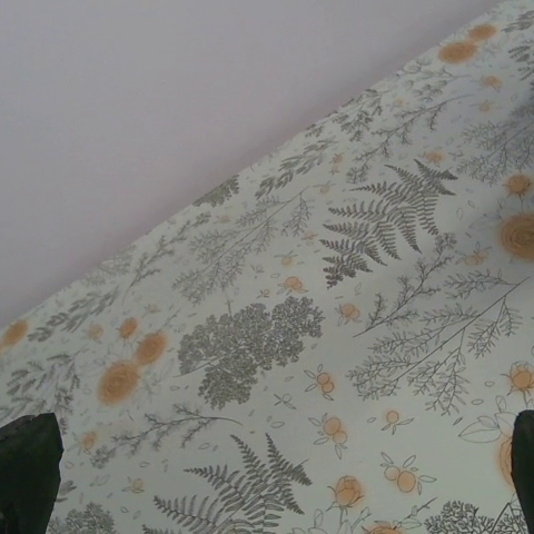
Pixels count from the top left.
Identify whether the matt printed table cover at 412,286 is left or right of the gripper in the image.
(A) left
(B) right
(B) right
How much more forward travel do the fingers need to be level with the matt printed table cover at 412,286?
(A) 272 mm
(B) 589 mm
(A) 272 mm
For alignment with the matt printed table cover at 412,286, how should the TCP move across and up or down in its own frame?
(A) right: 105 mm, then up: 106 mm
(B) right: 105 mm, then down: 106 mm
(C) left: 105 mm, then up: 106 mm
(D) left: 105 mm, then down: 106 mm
(B) right: 105 mm, then down: 106 mm
